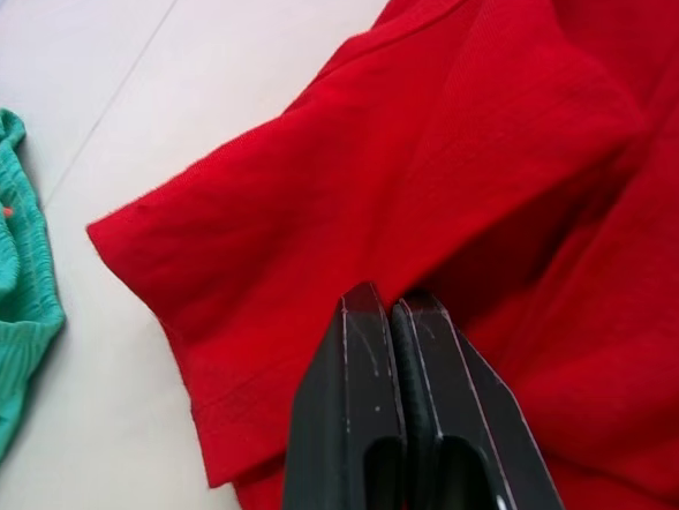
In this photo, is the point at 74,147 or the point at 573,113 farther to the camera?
the point at 74,147

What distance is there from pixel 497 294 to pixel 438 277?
0.012m

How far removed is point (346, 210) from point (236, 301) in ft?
0.117

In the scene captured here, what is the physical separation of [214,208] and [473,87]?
6.4cm

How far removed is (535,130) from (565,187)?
1.2 cm

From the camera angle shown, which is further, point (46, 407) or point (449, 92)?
point (46, 407)

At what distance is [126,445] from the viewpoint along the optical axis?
0.151m

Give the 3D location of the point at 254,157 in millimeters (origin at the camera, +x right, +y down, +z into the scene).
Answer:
(-21, -24, 113)

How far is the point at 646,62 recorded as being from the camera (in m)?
0.086

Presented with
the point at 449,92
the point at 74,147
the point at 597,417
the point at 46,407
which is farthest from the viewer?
the point at 74,147

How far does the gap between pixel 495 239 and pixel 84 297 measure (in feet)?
0.601

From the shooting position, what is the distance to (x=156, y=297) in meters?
0.113

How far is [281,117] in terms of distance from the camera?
11.9cm

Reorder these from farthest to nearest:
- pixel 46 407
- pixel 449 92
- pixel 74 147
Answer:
1. pixel 74 147
2. pixel 46 407
3. pixel 449 92

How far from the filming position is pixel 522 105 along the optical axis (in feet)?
0.277

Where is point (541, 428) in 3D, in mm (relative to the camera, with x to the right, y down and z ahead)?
(33, 28, 74)

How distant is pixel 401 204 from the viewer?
0.096 metres

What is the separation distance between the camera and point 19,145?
1.015ft

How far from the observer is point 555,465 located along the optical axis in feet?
0.248

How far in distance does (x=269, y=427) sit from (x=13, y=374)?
0.446 ft

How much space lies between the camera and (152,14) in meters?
0.302

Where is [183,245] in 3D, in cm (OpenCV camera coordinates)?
(-3.7, -0.2, 10.9)

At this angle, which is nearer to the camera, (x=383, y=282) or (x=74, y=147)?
(x=383, y=282)
